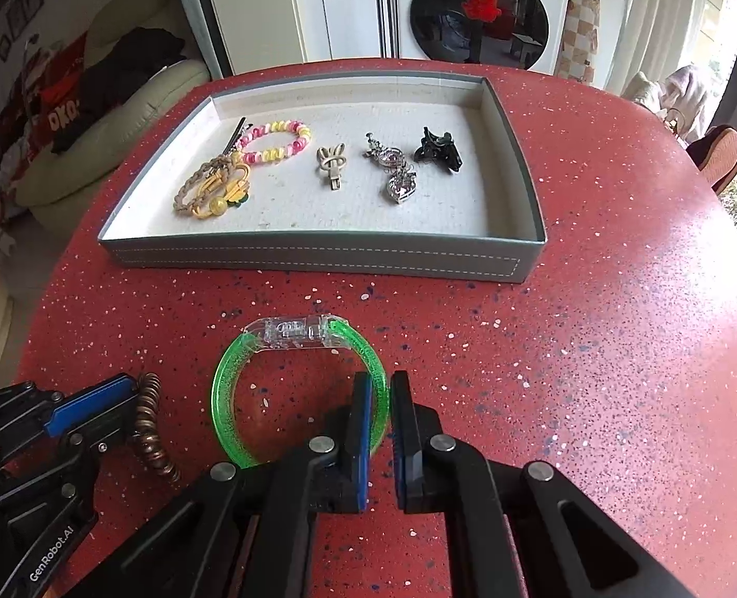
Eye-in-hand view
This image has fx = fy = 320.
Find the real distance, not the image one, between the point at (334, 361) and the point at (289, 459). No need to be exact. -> about 9 centimetres
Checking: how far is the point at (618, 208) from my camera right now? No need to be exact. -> about 19 centimetres
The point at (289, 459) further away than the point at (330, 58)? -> no
